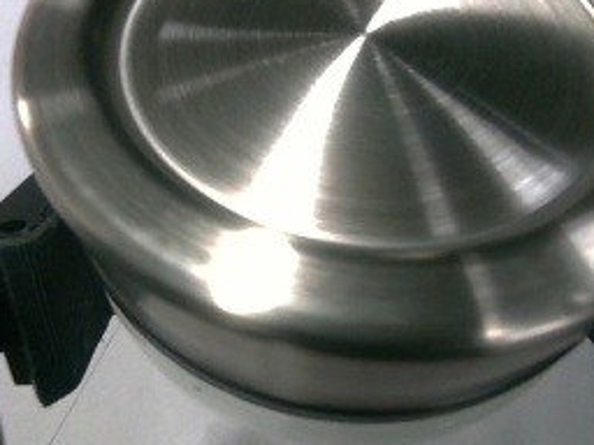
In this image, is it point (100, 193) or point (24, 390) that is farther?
point (24, 390)

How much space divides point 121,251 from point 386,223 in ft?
0.107

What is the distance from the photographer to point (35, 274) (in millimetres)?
78

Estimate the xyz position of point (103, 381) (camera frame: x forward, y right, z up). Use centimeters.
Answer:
(18.1, -6.9, -5.7)

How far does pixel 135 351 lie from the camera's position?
0.187 metres

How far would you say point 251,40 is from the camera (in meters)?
0.075

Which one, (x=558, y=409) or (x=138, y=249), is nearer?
(x=138, y=249)

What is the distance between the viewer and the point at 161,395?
0.180m

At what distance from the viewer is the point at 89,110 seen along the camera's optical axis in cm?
6.9

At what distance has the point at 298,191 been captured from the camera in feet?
0.216

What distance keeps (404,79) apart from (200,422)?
0.479ft

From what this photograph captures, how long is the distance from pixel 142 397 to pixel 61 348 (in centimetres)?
10.4

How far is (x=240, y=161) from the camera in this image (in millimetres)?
67

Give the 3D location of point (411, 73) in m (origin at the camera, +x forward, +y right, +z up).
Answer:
(0.072, 0.017, 0.022)

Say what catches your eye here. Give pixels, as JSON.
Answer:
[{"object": "lid", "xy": [377, 82]}]

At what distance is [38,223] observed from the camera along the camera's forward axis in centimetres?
8.0

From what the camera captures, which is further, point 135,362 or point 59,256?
point 135,362

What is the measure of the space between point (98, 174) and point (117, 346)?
0.139 m
